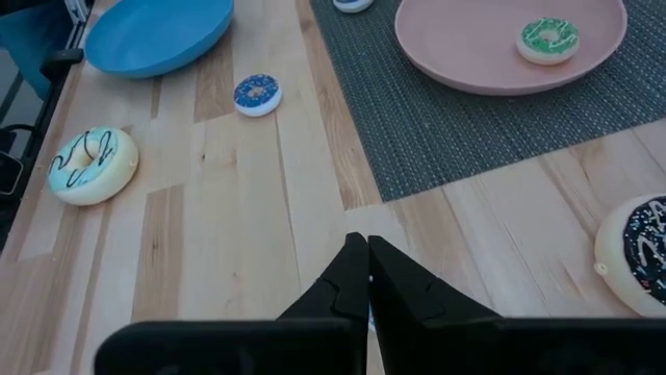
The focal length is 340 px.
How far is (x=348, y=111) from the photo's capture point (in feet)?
1.06

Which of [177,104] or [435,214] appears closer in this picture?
[435,214]

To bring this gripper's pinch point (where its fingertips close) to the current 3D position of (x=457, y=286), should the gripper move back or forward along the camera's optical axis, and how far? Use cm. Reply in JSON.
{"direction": "forward", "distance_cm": 11.6}

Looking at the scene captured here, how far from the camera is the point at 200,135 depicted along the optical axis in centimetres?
34.4

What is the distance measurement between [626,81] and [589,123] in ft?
0.19

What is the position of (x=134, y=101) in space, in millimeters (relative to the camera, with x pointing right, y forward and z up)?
(-235, 395, 104)

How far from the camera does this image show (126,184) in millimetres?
328

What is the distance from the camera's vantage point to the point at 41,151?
37.8 cm

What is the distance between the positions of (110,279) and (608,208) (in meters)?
0.38

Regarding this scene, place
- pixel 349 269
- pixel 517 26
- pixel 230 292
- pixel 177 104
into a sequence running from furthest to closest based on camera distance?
pixel 177 104 > pixel 517 26 > pixel 230 292 > pixel 349 269

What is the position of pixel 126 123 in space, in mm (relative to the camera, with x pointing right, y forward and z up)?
(-233, 376, 75)

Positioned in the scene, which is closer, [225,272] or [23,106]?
[225,272]

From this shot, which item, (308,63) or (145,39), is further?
(145,39)

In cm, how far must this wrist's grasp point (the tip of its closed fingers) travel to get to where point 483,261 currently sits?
15.5

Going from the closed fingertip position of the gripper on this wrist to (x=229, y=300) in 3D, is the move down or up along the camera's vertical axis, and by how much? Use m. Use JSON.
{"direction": "down", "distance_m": 0.063}

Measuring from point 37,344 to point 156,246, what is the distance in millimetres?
109

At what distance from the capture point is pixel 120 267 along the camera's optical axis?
0.28 meters

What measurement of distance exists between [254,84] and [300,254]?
0.19m

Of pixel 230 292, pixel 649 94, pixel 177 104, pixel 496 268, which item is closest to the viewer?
pixel 496 268

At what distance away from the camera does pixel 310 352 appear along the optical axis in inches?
1.39

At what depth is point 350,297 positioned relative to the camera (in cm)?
6.5

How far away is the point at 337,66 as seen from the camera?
360 millimetres

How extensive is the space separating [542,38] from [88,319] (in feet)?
1.47

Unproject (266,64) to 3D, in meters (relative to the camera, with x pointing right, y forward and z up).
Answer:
(-0.076, 0.385, 0.144)

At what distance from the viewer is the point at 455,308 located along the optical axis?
0.199 ft

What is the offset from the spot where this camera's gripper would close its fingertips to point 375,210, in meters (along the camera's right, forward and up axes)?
(0.022, 0.156, 0.002)

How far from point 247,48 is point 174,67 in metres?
0.09
